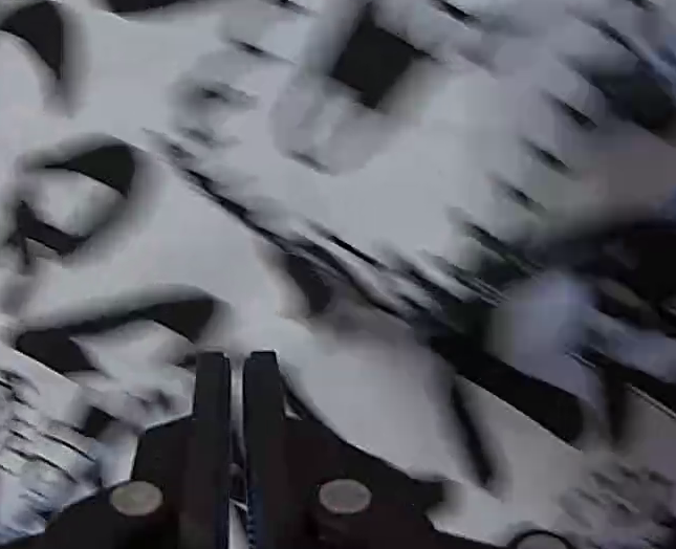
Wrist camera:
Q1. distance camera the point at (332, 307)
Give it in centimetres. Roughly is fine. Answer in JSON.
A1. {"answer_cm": 15}

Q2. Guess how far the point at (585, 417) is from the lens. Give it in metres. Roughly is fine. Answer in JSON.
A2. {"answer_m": 0.13}

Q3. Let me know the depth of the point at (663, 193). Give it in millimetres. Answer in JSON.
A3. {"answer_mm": 110}

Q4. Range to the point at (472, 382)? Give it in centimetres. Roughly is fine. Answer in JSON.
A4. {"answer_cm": 14}

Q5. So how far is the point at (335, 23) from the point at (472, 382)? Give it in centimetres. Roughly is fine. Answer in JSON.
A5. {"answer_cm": 8}

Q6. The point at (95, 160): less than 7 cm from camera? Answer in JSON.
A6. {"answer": false}

